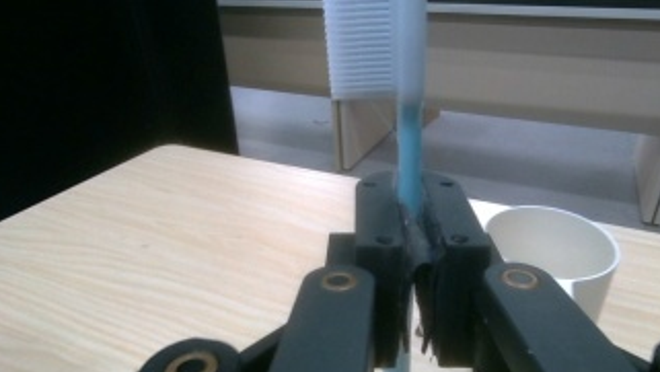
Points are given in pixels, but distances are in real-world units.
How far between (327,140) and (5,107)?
4.331 feet

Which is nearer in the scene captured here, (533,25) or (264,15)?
(533,25)

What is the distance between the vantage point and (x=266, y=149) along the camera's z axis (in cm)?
219.5

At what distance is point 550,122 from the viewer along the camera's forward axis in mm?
1407

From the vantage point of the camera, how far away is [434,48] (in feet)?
4.874

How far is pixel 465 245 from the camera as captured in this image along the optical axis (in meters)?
0.075

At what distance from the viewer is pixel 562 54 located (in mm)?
1297

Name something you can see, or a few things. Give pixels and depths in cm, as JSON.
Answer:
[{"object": "toothbrush", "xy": [387, 25], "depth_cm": 8.7}]

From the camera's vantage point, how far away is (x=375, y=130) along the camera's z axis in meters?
2.009

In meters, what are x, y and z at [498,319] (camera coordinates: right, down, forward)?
(0.025, 0.020, 0.065)

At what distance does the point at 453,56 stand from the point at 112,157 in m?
1.167

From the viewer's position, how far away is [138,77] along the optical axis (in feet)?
4.798

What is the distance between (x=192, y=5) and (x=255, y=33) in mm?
461

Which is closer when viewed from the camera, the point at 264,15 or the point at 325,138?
the point at 264,15

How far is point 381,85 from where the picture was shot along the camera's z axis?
91 millimetres

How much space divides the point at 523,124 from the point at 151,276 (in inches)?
86.02

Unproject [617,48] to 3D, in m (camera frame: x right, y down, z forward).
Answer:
(0.834, -0.400, 1.221)

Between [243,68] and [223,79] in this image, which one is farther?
[243,68]
